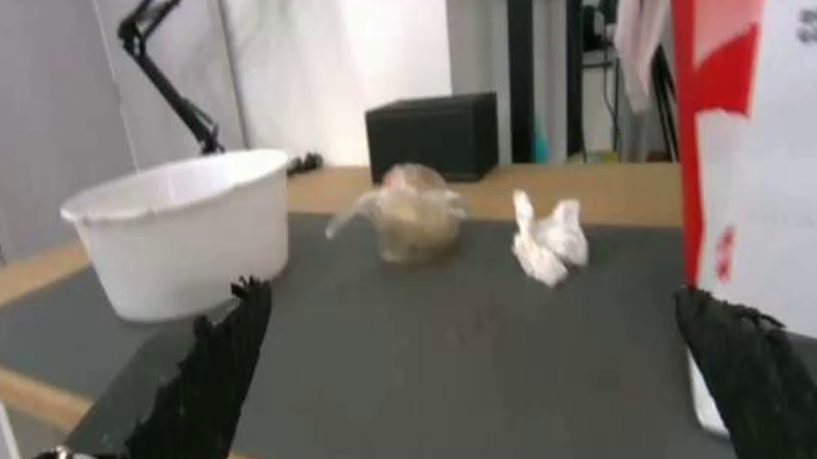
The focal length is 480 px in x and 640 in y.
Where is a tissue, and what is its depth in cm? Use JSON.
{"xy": [548, 232], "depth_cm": 47.6}
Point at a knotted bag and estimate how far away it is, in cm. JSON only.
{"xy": [412, 215], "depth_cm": 49.1}
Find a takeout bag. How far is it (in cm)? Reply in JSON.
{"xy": [807, 140], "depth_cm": 21.7}
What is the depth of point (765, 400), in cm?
9.1
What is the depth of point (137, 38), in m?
0.952
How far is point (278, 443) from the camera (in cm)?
31.4
